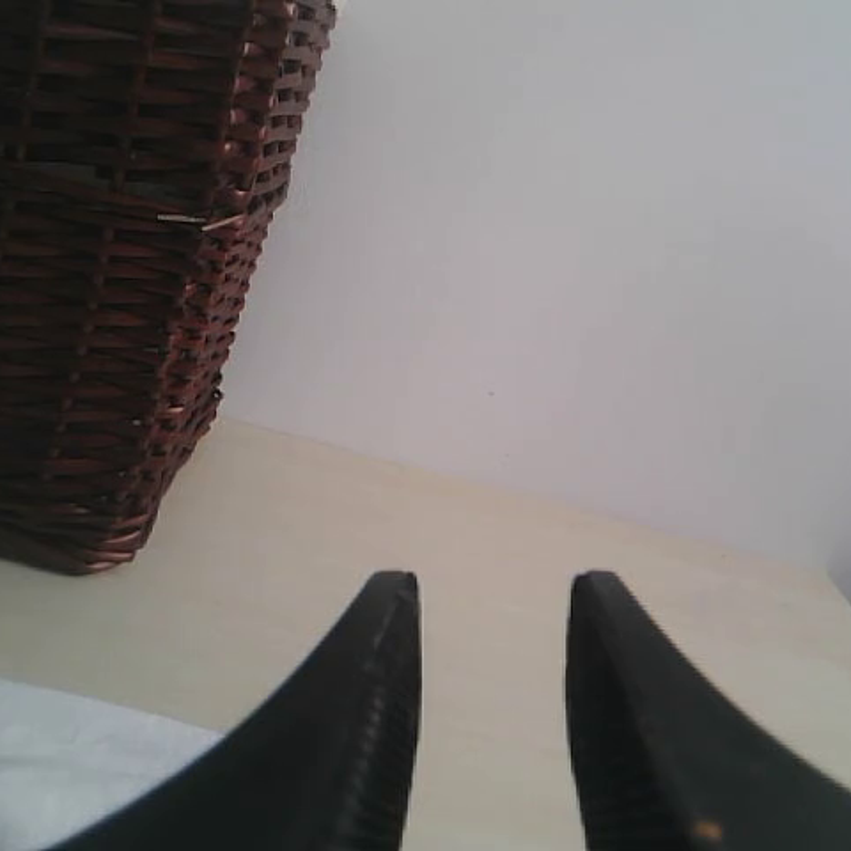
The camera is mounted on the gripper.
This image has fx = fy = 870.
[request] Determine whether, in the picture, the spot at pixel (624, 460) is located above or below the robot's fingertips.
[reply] Above.
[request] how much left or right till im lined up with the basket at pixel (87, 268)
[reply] Left 18.4cm.
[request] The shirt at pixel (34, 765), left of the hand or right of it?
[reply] Left.
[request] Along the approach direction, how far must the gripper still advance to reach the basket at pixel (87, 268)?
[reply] About 30.4cm.
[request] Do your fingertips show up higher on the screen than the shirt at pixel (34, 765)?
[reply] Yes.
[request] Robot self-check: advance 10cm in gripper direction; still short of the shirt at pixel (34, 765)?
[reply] Yes.
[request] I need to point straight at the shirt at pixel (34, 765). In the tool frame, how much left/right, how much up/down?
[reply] Left 17.3cm and down 18.1cm.
